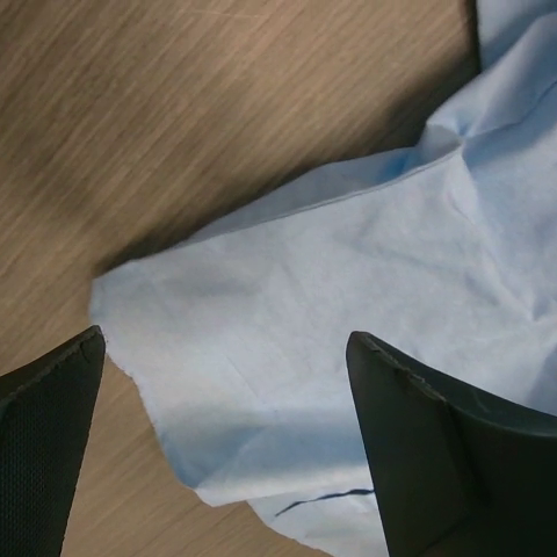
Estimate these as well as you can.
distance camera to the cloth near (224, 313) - 8.4 in
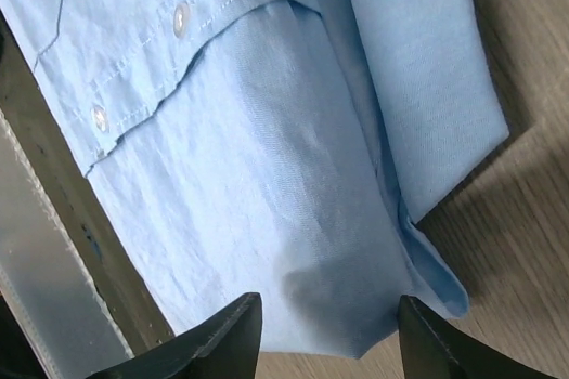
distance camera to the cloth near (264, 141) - 5.4 in
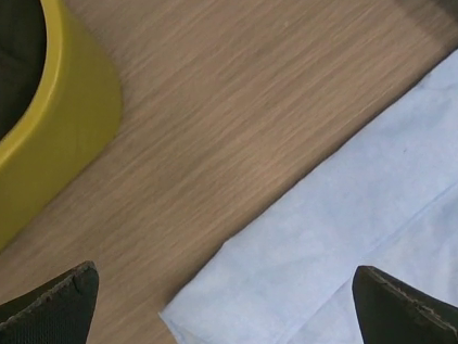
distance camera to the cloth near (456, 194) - 14.6 in
